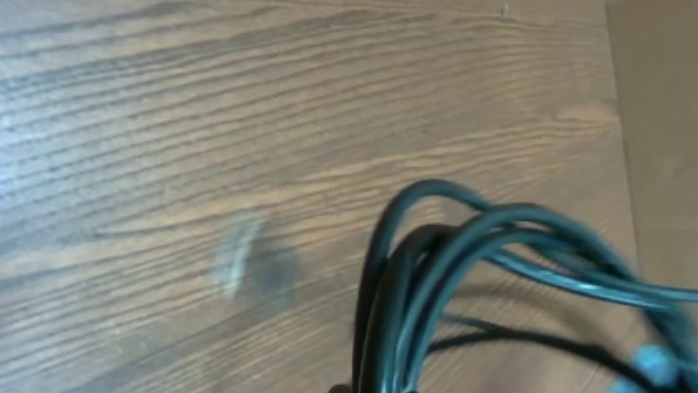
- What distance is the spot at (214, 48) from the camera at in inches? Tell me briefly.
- Roughly 13.8 inches from the viewpoint.
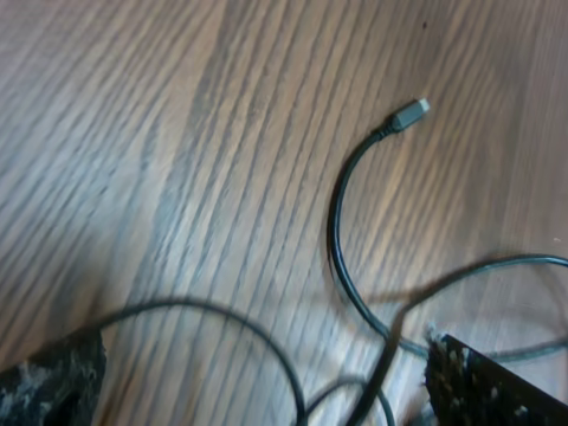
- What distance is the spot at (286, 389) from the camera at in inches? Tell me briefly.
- Roughly 6.9 inches from the viewpoint.
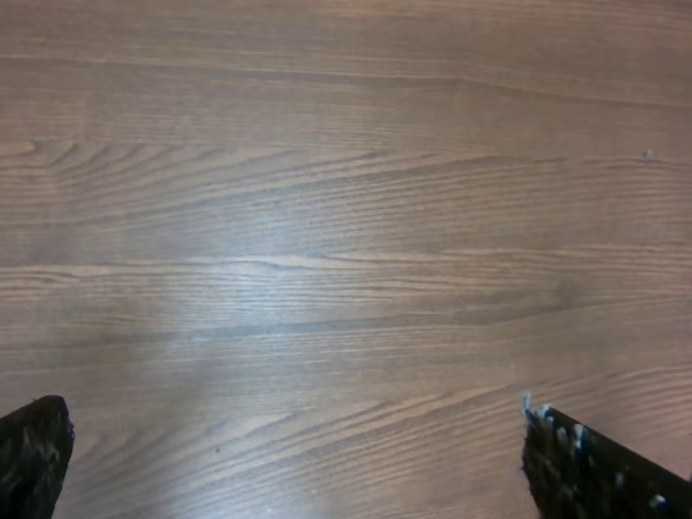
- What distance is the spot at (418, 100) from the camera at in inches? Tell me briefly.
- Roughly 23.2 inches from the viewpoint.
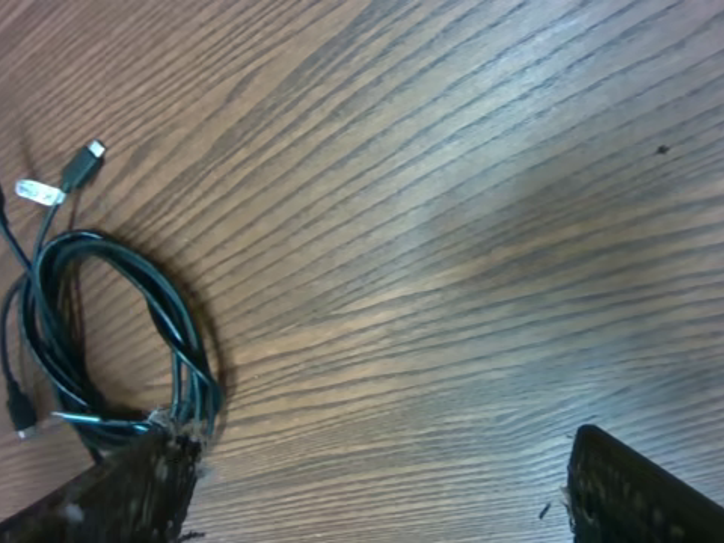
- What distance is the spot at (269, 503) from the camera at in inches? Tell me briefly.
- Roughly 11.4 inches from the viewpoint.
